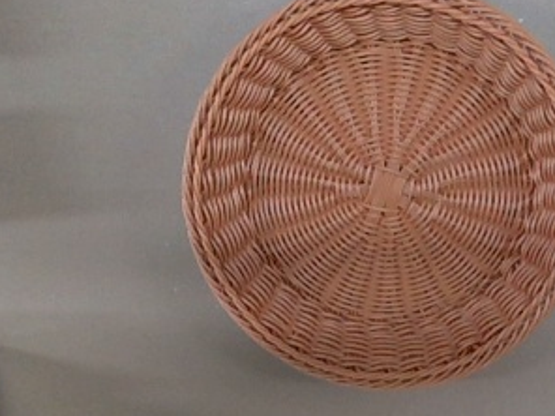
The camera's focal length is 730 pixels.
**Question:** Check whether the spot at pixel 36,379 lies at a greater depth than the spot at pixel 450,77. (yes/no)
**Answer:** Yes.

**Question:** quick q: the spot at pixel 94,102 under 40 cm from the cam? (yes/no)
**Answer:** No.

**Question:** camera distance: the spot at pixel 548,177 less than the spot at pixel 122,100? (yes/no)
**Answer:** Yes.

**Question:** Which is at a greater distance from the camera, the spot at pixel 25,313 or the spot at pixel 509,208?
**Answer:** The spot at pixel 25,313.

